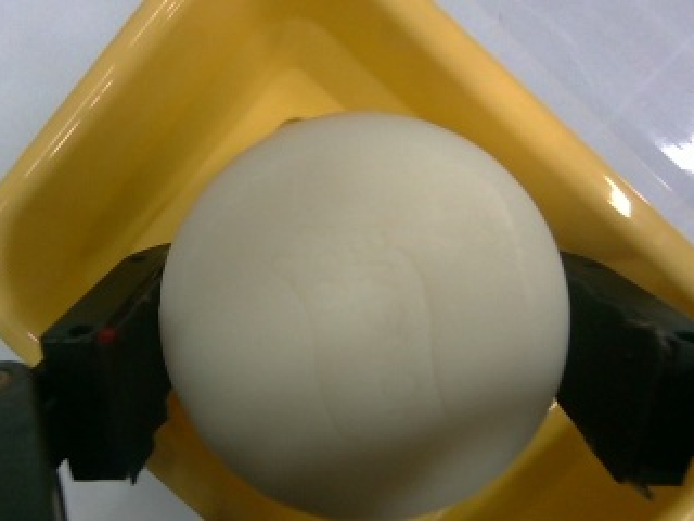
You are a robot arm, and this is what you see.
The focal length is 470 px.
**In terms of distance to the camera, which is greater: the point at x=22, y=183 or the point at x=48, y=105?**
Between the point at x=22, y=183 and the point at x=48, y=105, the greater distance from the camera belongs to the point at x=48, y=105.

**In terms of distance to the camera, which is greater: the yellow tray at x=72, y=163 or the point at x=118, y=500?**
Between the yellow tray at x=72, y=163 and the point at x=118, y=500, the greater distance from the camera belongs to the point at x=118, y=500.

**In terms of distance to the camera, which is greater: the point at x=499, y=46 or the point at x=408, y=74?**
Between the point at x=499, y=46 and the point at x=408, y=74, the greater distance from the camera belongs to the point at x=499, y=46.

**The point at x=211, y=31 — depth?**
The point at x=211, y=31 is at a depth of 3.3 inches.

